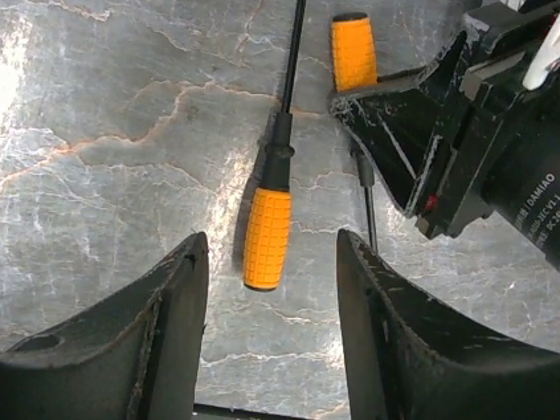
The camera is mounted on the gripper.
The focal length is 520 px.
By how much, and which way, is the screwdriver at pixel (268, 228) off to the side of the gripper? It's 0.1 inches to the left.
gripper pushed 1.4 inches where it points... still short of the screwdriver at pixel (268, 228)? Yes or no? yes
